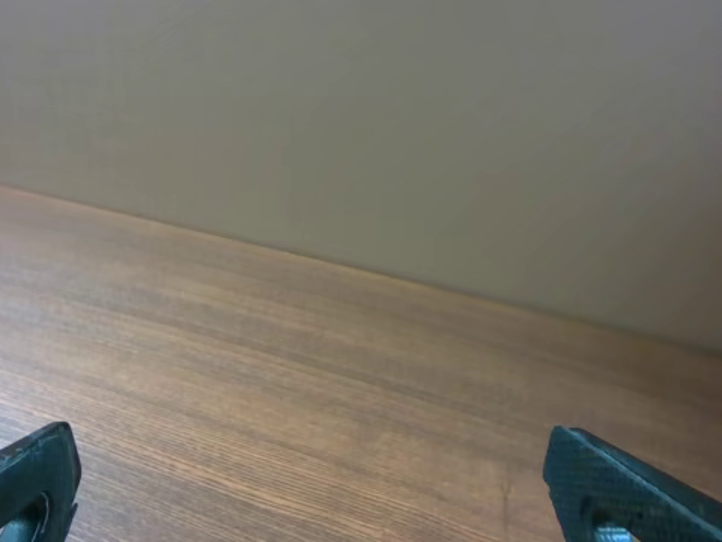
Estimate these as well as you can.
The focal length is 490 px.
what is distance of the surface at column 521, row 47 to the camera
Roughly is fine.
49 cm
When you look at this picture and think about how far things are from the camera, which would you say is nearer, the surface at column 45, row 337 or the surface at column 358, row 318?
The surface at column 45, row 337
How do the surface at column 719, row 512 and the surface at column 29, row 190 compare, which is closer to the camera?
The surface at column 719, row 512
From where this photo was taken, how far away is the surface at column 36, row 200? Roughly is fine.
66 cm
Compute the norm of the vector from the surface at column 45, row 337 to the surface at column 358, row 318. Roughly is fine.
30 cm
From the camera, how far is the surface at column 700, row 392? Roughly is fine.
51 cm
